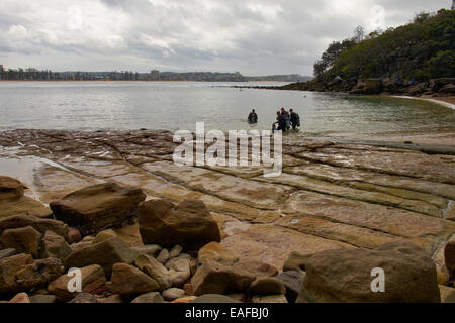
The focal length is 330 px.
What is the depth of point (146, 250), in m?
4.10
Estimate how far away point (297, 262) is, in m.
3.52
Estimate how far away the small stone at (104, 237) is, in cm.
406.8
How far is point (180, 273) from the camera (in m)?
3.45
